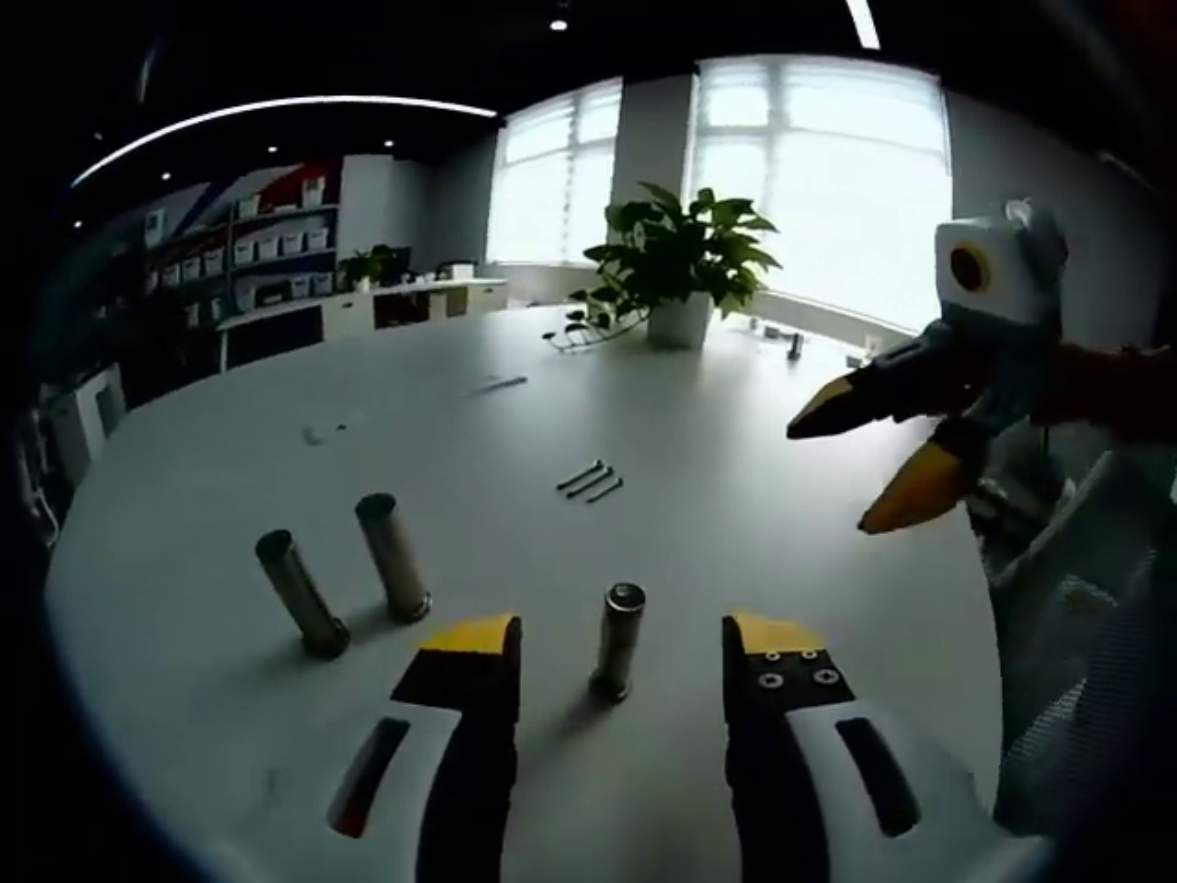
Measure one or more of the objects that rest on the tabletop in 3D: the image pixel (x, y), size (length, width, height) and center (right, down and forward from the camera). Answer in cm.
- metal cylinder: [624, 602], [1.5, 1.2, 6.4], [1.1, 8.1, 13.2] cm
- metal cylinder: [407, 598], [2.1, 1.8, 6.5], [-9.2, 5.8, 16.0] cm

